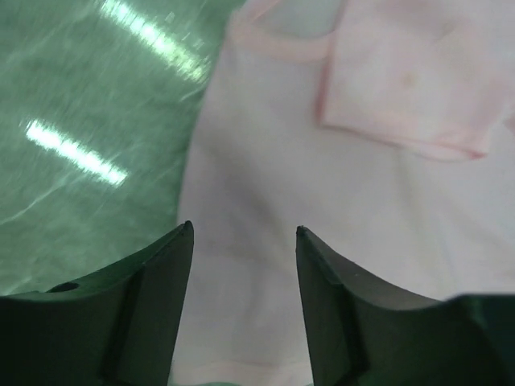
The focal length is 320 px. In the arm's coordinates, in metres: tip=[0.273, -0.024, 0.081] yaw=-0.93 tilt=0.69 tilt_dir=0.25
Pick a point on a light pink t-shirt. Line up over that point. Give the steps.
Light pink t-shirt: at (302, 141)
Going straight down, the gripper lands at: (217, 195)
Error right in the image ≈ 0.061 m
Error up in the image ≈ 0.036 m
Image right, in the arm's axes = (cos(yaw), sin(yaw)) = (cos(-0.93), sin(-0.93)) = (0.598, -0.802)
Image up, in the arm's axes = (-sin(yaw), cos(yaw)) = (0.802, 0.598)
Move = error right × image right + error up × image up = 0.061 × (0.598, -0.802) + 0.036 × (0.802, 0.598) = (0.065, -0.027) m
New position = tip + move = (0.273, -0.024) + (0.065, -0.027) = (0.338, -0.051) m
Length of the move = √(0.065² + (-0.027)²) = 0.070 m
Lined up before the move (within 0.02 m)? 0.070 ≥ 0.02, so no
